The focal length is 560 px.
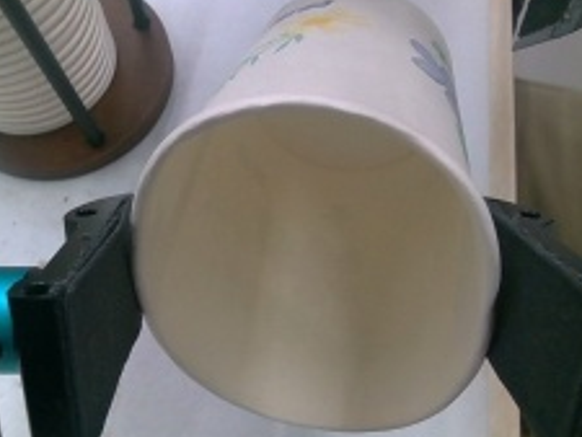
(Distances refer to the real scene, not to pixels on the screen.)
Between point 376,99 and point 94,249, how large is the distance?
46 millimetres

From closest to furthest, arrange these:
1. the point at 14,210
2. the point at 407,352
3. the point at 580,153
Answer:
the point at 407,352, the point at 14,210, the point at 580,153

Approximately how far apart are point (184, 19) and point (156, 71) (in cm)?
4.1

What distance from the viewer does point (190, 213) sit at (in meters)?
0.100

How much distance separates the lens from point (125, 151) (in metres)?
0.248

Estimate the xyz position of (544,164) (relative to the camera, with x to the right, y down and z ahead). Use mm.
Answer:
(146, -31, 336)

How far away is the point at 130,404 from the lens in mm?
211

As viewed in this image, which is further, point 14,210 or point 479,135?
point 479,135

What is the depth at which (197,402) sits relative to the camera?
0.695ft

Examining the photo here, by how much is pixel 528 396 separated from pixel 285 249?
5.8cm

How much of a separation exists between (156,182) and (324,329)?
45 mm

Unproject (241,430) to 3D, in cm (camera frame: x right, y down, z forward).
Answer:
(-1.9, 8.0, 20.9)

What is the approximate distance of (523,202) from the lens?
1.095 ft

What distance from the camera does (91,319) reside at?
0.078 meters

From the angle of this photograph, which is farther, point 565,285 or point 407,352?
point 407,352

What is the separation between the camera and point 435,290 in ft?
0.319

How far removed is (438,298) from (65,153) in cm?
19.3

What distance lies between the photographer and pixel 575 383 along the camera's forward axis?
0.237 ft

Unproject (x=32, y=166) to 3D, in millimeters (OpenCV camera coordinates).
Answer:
(-113, -23, 237)

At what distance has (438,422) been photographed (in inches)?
8.39

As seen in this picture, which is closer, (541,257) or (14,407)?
(541,257)

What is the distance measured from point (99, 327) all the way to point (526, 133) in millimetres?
318

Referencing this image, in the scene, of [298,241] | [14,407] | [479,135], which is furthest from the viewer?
[479,135]
